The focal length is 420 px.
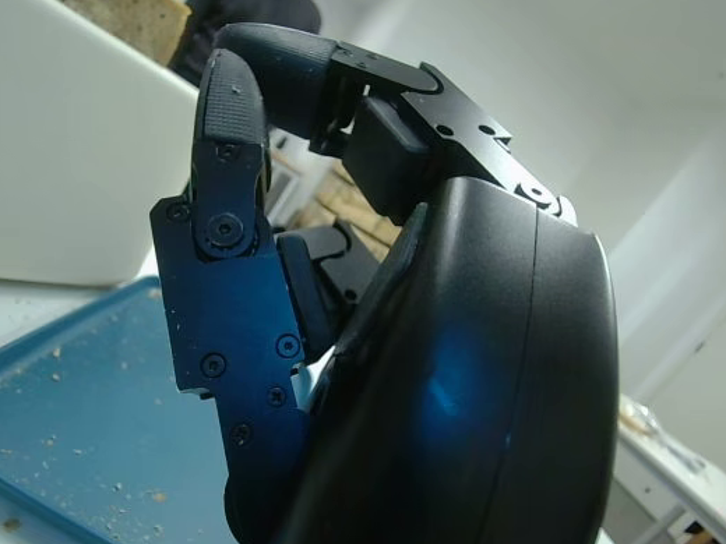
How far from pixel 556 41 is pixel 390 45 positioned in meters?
1.151

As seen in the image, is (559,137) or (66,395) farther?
(559,137)

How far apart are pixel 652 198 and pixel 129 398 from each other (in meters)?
3.646

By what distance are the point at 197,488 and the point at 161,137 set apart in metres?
0.223

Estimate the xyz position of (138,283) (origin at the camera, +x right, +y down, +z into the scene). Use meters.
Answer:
(-0.182, 0.010, 0.324)

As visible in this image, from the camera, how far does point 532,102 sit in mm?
3150

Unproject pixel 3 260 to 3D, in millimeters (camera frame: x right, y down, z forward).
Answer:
(-218, -7, 232)

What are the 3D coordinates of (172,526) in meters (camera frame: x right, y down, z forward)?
(-0.086, 0.115, 0.179)

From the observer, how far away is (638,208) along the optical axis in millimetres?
3162

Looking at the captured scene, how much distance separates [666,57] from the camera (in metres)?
2.863

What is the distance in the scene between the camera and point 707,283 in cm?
328.6

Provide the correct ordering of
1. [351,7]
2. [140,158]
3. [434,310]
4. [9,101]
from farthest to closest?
[351,7] > [140,158] > [9,101] > [434,310]

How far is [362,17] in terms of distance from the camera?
2.940 meters

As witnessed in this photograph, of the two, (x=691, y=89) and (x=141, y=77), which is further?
(x=691, y=89)

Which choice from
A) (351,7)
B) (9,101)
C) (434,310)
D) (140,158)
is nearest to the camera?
(434,310)

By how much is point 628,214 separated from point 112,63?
3.598 meters

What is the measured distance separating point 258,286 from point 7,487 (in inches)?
6.17

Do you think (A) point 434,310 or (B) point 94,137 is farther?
(B) point 94,137

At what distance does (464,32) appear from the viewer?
9.849 ft

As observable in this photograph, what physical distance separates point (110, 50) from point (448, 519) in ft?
0.891

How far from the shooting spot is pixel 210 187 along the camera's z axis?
76mm

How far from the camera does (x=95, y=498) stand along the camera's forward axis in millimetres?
167

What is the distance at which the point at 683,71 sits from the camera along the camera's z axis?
9.488ft
